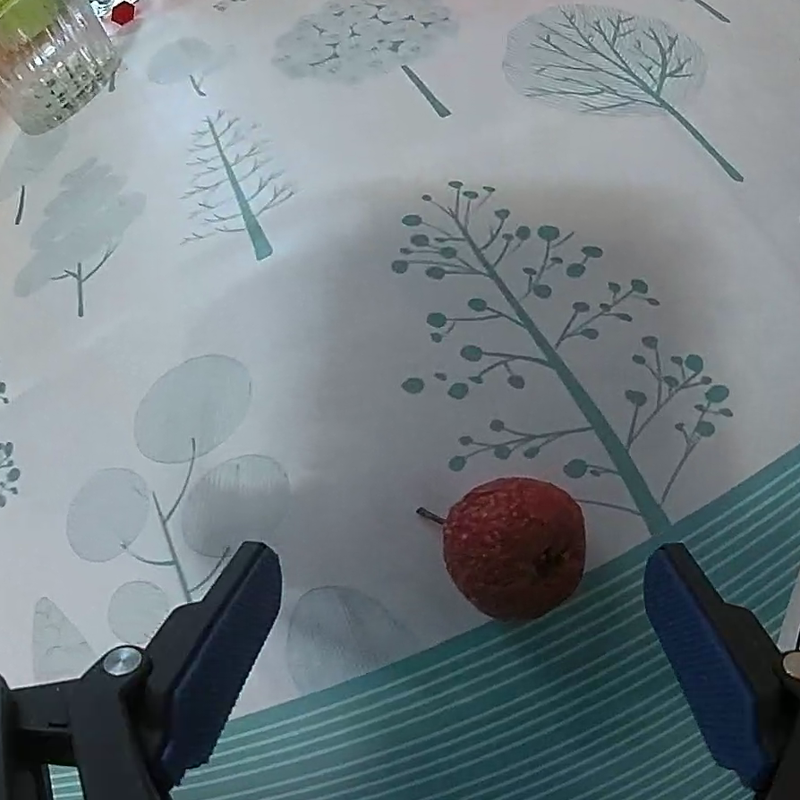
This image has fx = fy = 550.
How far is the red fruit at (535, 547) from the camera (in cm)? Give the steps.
Actual size ≈ 3.1 cm
Edges: (442, 553), (586, 545)
Apparent size = √((586 - 442)² + (553 - 545)²) = 144 px
Depth = focal length × actual size / apparent size = 550 × 3.1 / 144 = 11.8 cm
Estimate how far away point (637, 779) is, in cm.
11.2
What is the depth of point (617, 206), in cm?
16.6
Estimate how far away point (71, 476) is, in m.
0.150
